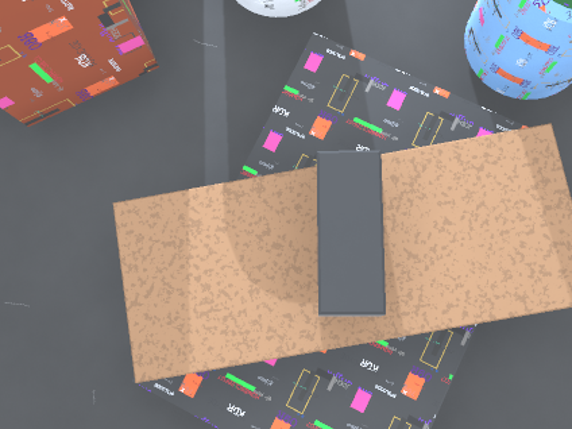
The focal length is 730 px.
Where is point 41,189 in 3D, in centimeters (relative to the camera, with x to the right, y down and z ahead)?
(-15.5, -1.6, 45.8)

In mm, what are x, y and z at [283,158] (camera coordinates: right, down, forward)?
(-1, -34, 435)

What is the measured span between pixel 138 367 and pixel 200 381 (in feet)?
0.16

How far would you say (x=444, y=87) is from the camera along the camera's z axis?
455 mm

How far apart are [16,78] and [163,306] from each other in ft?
0.50

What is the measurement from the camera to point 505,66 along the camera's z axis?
412 mm

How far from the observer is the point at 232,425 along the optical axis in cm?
41.2

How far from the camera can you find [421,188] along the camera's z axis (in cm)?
38.8

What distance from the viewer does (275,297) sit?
1.254 feet

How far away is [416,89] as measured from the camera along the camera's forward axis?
43.8 centimetres

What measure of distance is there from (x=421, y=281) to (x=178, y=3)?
0.797ft

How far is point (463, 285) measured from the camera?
379mm

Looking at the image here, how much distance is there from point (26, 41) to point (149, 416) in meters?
0.22

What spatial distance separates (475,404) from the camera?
1.392 feet

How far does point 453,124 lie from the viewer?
0.43m

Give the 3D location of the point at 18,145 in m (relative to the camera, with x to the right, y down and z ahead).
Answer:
(-0.173, -0.045, 0.463)
